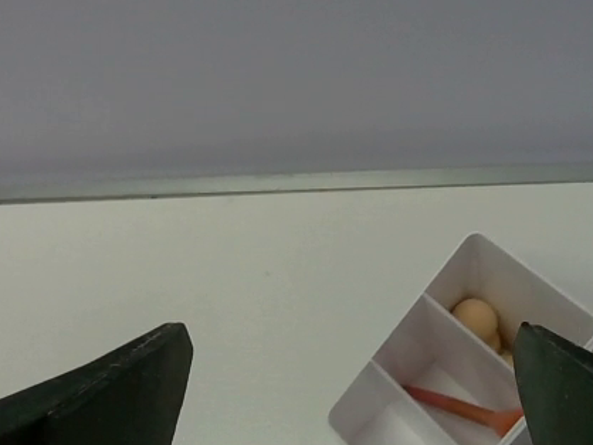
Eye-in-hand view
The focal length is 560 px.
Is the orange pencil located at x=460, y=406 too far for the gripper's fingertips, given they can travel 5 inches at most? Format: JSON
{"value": true}

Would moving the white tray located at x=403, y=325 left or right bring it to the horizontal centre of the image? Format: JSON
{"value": "left"}

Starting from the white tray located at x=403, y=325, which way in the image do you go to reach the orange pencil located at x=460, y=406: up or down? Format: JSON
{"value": "down"}

